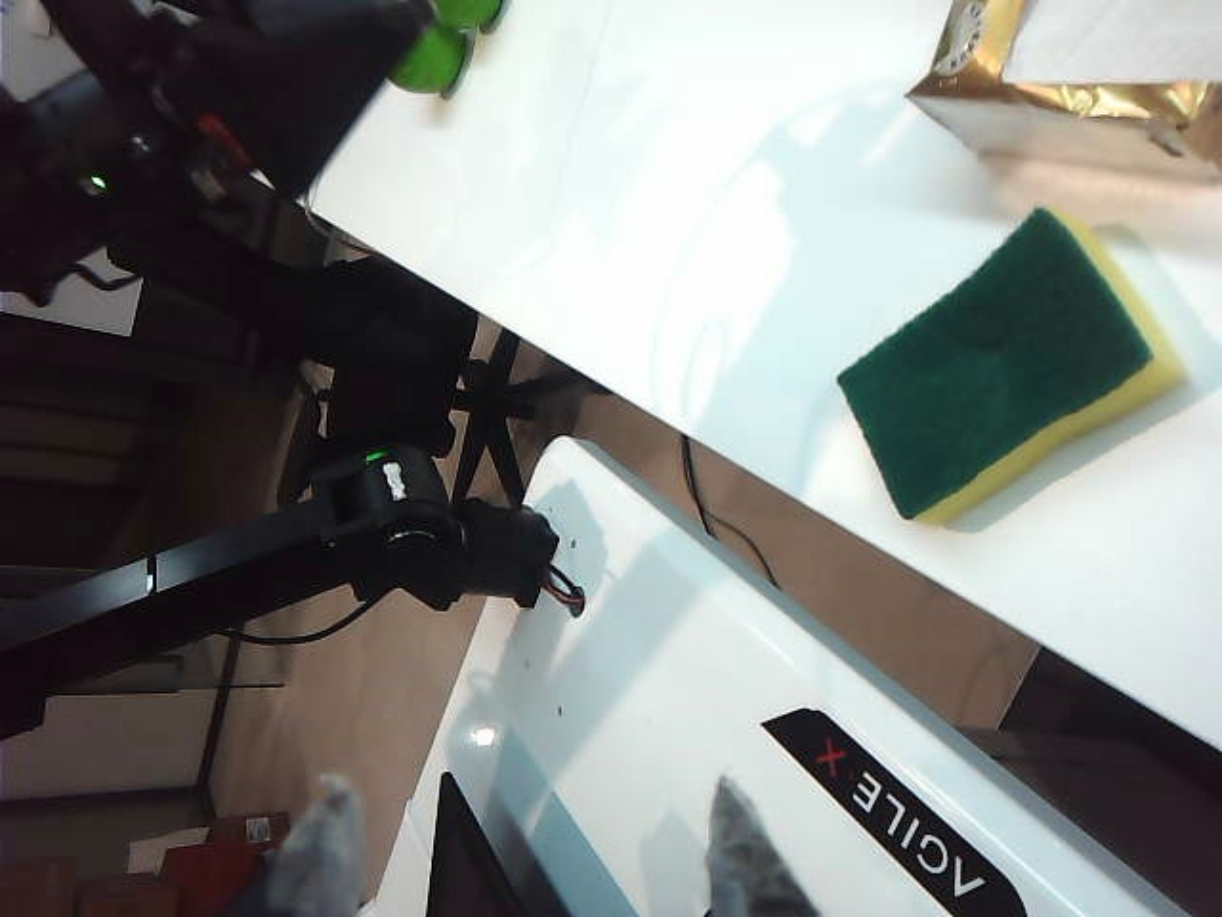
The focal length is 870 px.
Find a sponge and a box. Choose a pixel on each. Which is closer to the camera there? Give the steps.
Sponge: at (1045, 344), depth ≈ 29.6 cm
Box: at (1075, 81), depth ≈ 26.6 cm
Comparison: 26.6 < 29.6
Answer: box
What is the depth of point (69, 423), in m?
4.277
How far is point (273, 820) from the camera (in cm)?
334.1
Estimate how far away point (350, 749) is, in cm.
296.0
